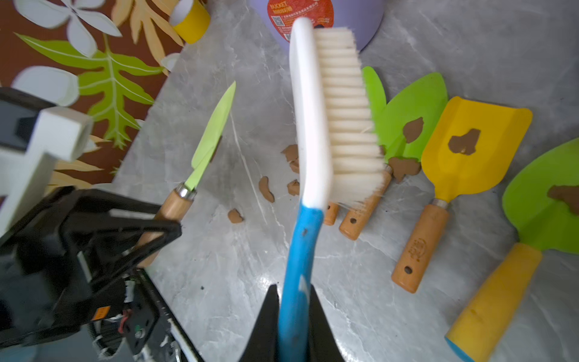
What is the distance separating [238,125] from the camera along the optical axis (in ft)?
1.230

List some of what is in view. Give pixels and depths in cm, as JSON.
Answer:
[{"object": "spare trowels", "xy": [469, 150], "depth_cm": 20.8}, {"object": "brush", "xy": [332, 109], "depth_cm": 9.4}]

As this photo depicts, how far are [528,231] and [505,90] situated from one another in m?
0.137

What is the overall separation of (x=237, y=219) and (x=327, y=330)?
26.7 centimetres

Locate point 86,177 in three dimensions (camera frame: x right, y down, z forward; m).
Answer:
(-0.516, -0.006, 0.519)

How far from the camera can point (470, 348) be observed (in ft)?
0.503

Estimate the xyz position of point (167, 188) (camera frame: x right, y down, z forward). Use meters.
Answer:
(-0.251, 0.015, 0.422)

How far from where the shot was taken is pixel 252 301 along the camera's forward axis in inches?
10.93

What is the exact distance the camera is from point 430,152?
220 mm

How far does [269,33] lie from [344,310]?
1.490ft

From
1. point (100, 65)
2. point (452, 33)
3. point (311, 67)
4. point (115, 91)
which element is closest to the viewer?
point (311, 67)

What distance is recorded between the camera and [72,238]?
0.479ft

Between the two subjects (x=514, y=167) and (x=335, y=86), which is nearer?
(x=335, y=86)

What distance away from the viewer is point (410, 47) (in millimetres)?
270

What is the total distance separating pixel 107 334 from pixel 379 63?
610 mm

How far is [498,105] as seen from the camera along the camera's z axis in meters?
0.214

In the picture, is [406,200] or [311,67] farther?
[406,200]

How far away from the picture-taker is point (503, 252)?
0.605ft
